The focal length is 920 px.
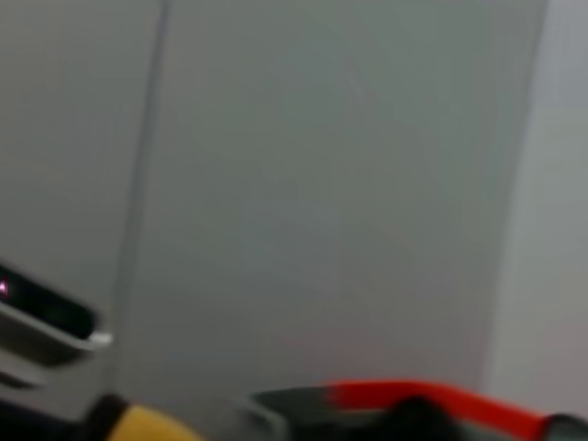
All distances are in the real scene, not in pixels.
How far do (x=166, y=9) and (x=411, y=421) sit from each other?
1.329 ft

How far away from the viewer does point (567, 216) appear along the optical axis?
2.896 ft

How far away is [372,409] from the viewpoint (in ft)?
2.773

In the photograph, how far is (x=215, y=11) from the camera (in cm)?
79.2

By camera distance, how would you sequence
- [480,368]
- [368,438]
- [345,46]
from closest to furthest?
[368,438]
[345,46]
[480,368]

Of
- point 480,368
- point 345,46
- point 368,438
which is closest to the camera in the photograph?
point 368,438

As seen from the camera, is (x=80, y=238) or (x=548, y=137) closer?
(x=80, y=238)

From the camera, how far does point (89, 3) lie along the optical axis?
747 mm

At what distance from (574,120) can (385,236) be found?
218 millimetres

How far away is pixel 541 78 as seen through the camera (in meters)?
0.940

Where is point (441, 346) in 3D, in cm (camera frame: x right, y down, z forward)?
(15.0, 12.9, 94.3)

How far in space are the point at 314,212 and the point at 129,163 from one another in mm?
179

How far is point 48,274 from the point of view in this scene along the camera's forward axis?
0.760m

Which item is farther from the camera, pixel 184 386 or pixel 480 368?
pixel 480 368

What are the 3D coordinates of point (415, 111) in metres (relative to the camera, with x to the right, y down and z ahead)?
(0.118, -0.107, 0.893)

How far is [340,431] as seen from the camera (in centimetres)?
75.9

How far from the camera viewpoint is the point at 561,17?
3.040ft

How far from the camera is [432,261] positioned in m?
0.924

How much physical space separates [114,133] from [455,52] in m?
0.348

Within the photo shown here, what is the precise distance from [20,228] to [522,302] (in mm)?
484

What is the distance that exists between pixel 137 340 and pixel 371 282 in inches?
9.10

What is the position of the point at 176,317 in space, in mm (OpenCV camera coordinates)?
(-101, 84, 815)
